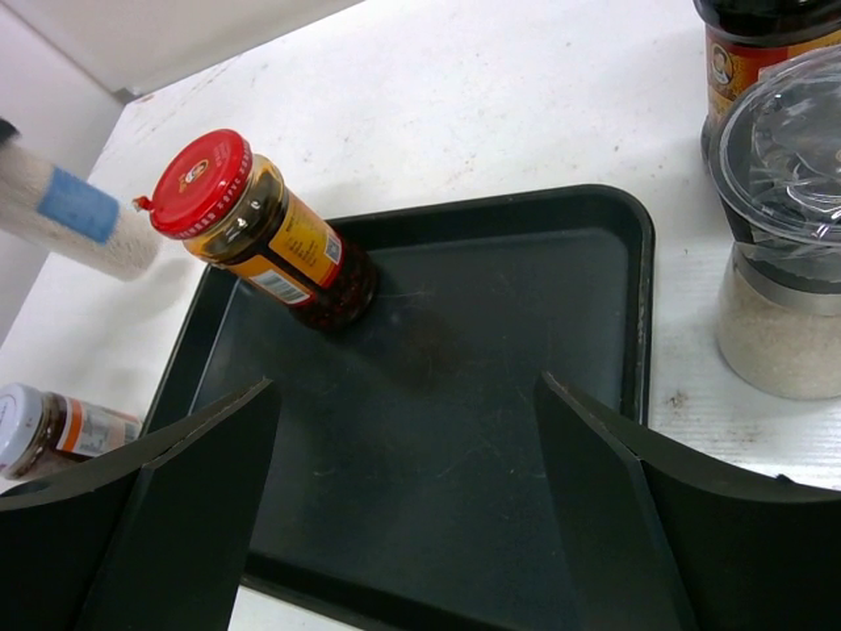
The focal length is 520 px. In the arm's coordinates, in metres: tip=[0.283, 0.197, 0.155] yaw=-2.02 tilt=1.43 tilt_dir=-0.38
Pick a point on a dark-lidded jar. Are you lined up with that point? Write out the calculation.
Dark-lidded jar: pixel (752, 33)
Going straight down, the gripper lands at: (545, 483)
Gap right in the picture ~ 0.125 m
Gap up in the picture ~ 0.123 m
Picture right, in the arm's axes = (cos(yaw), sin(yaw)) = (cos(-2.02), sin(-2.02)) = (-0.434, -0.901)
Picture up, in the arm's axes = (-sin(yaw), cos(yaw)) = (0.901, -0.434)
Move = gap right * picture right + gap up * picture up = 0.125 * (-0.434, -0.901) + 0.123 * (0.901, -0.434) = (0.057, -0.166) m
Goal = tip + move = (0.283, 0.197) + (0.057, -0.166) = (0.340, 0.031) m
Distance to move = sqrt(0.057**2 + (-0.166)**2) = 0.176 m
Lined up (within 0.02 m)? 0.176 >= 0.02, so no
